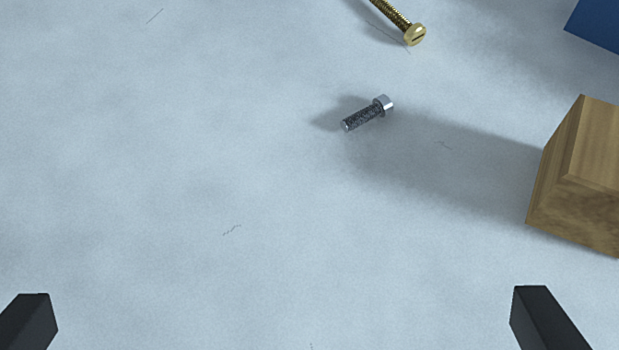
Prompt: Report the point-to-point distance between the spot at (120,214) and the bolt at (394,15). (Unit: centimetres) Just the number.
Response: 15.4

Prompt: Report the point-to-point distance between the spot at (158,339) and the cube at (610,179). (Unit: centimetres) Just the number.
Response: 16.3

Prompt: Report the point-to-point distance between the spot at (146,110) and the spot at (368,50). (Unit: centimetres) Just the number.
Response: 10.6

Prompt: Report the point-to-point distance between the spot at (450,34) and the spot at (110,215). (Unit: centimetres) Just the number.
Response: 17.7

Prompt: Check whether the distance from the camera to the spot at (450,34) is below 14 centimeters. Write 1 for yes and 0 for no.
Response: 0

